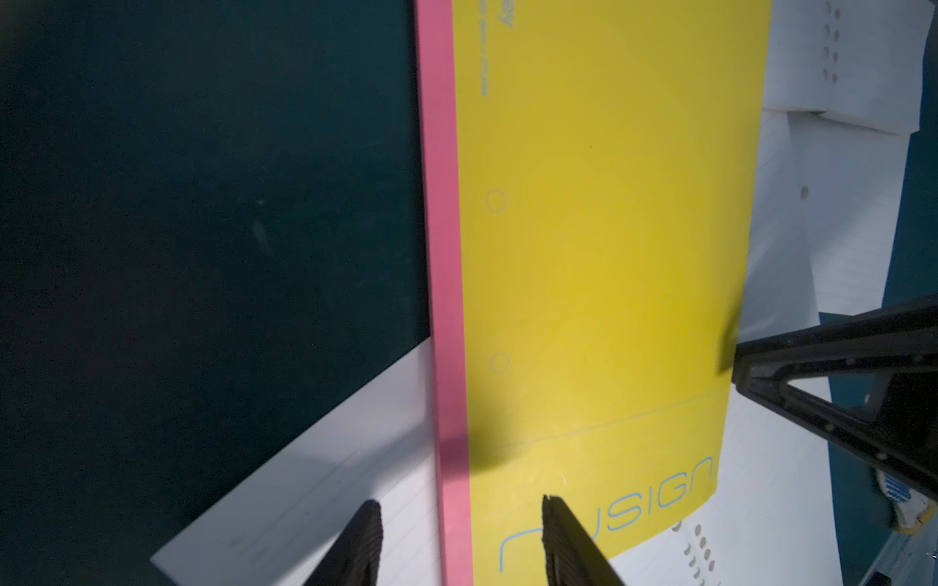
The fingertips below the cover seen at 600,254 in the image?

Yes.

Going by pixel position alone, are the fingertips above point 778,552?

Yes.

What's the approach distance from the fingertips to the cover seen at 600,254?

Ignoring sideways offset, the cover seen at 600,254 is ahead of the fingertips along the tool axis by 4.9 centimetres.

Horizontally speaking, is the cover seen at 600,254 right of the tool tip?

yes

